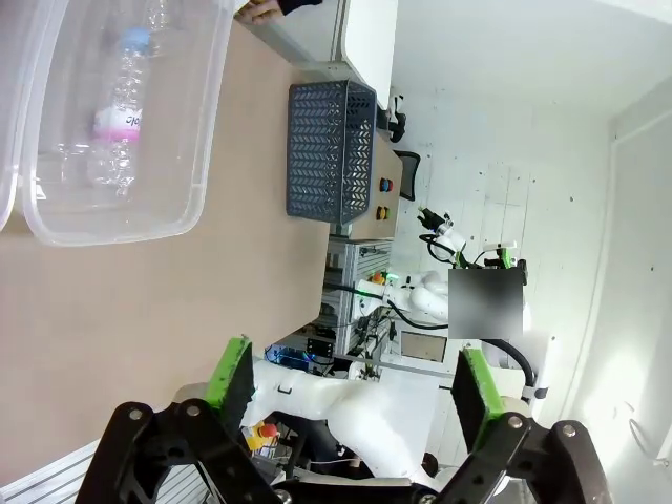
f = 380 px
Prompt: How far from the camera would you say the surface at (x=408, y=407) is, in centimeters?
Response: around 186.1 centimeters

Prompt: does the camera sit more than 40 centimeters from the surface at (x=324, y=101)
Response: yes

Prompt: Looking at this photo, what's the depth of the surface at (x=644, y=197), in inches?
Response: around 91.9 inches

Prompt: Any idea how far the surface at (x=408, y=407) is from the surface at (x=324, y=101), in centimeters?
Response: around 163.4 centimeters

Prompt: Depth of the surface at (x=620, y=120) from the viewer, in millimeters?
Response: around 2673 millimeters

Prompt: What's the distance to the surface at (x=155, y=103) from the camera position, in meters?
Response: around 0.415 meters

